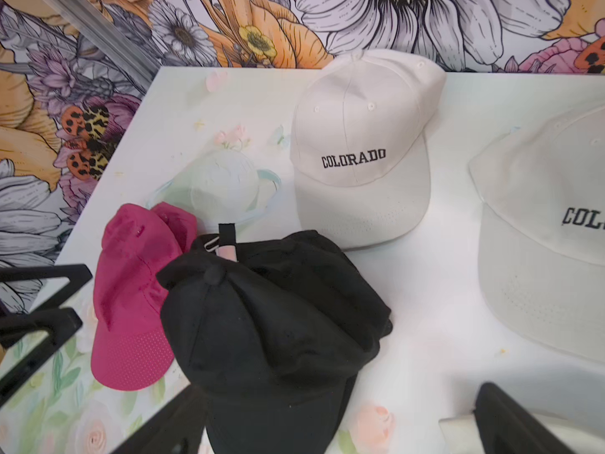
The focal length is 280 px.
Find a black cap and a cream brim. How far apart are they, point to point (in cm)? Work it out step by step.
Black cap: pixel (276, 321), depth ≈ 20.9 cm
Cream brim: pixel (362, 215), depth ≈ 35.3 cm
Gap in the image plane ≈ 11.1 cm
Depth gap = 35.3 − 20.9 = 14.4 cm
Total distance = √(gap in the image plane² + depth gap²) = √(11.1² + 14.4²) = 18.2 cm
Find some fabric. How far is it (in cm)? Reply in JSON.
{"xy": [365, 109], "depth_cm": 29.4}
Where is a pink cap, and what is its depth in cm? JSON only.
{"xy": [145, 236], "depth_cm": 37.0}
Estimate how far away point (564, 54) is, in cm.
33.7
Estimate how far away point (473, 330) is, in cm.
28.4
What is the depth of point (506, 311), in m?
0.27
